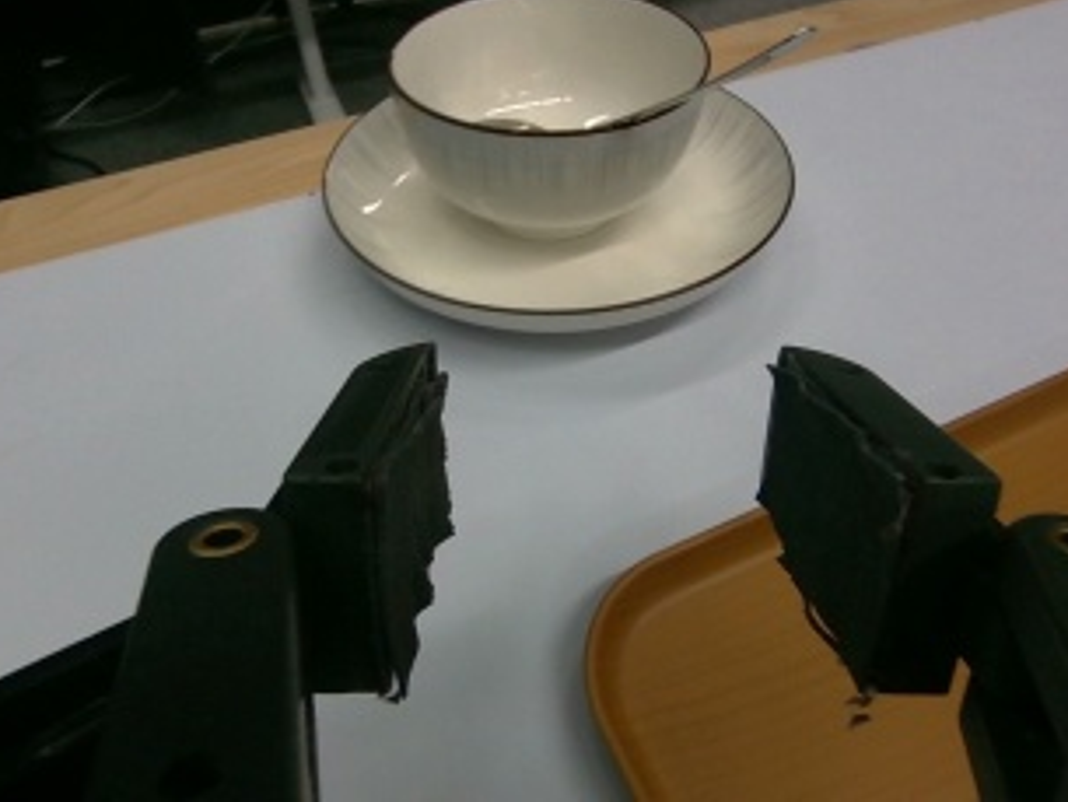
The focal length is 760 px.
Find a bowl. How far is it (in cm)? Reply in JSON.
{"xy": [558, 57], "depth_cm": 31.5}
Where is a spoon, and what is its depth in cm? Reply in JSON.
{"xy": [800, 33], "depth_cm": 46.4}
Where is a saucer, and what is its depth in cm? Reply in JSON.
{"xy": [611, 278], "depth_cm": 28.8}
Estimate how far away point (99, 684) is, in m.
0.07
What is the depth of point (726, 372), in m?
0.26
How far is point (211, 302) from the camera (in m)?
0.29
